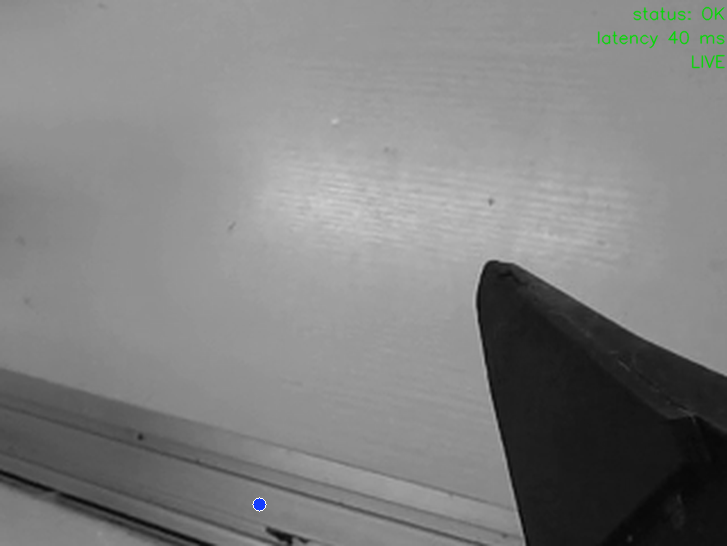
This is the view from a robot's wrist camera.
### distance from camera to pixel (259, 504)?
46.9 cm

